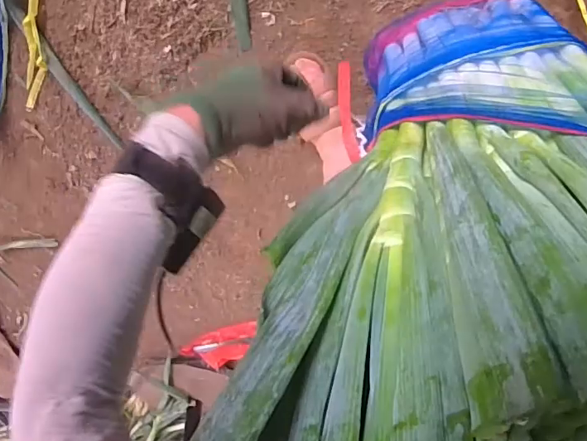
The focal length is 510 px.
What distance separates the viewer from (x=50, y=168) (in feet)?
3.290

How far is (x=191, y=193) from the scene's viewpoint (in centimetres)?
34.3

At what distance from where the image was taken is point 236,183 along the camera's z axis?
3.078 ft

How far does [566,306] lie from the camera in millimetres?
195

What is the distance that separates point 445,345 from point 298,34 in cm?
58.7

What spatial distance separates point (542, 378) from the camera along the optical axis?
16.3 cm

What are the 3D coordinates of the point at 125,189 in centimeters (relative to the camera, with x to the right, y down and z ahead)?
(-10.7, -1.7, 30.8)

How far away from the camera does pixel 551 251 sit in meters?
0.218

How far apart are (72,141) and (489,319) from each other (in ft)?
3.040

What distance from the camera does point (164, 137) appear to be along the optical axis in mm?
326

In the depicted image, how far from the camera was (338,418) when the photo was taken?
0.242 metres

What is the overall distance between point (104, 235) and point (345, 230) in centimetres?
16.2

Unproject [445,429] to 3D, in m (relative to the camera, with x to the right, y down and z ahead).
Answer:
(0.065, 0.098, 0.215)

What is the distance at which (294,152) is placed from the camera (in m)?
0.890

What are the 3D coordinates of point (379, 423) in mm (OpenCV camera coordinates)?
(38, 100, 236)
